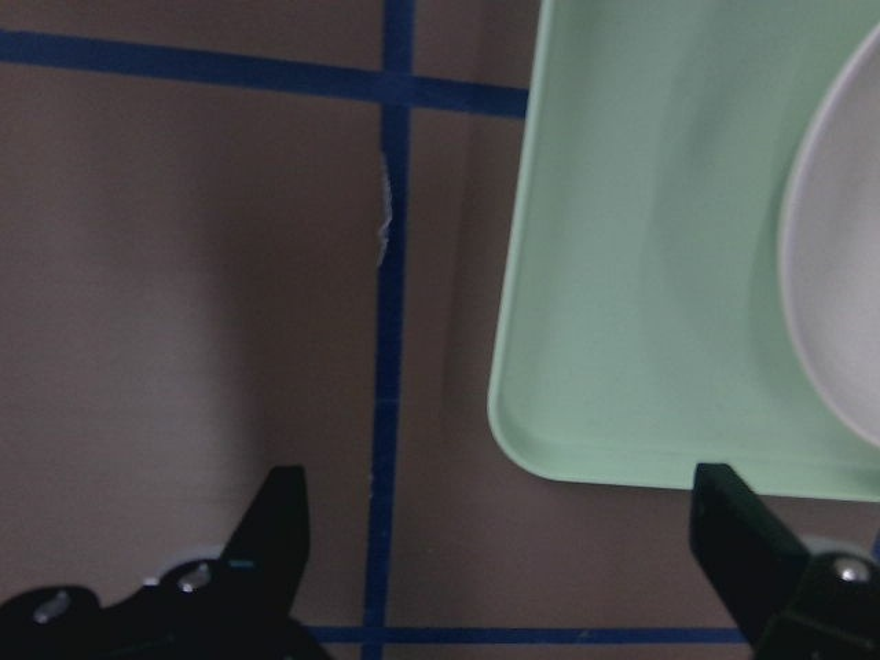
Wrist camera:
the round off-white plate seen at <829, 230> offset from fingertips ... 130 mm to the right / 57 mm up / 101 mm forward.
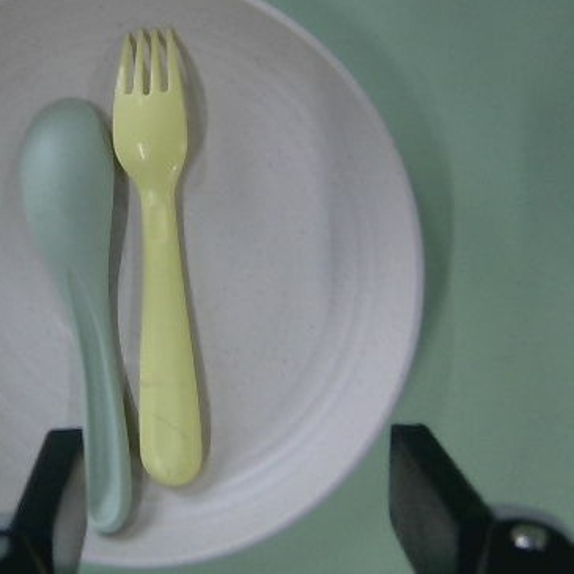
the spoon seen at <68, 161> offset from fingertips ... 52 mm to the left / 61 mm up / 102 mm forward.
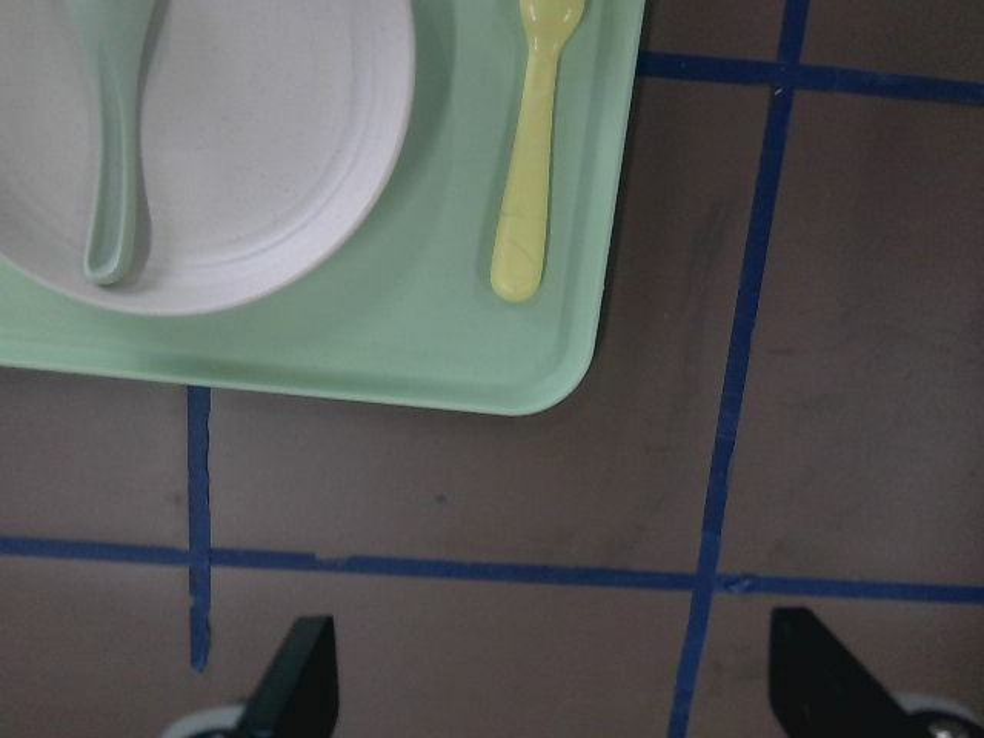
the round off-white plate seen at <279, 103> offset from fingertips ... 101 mm to the left / 152 mm up / 145 mm forward.
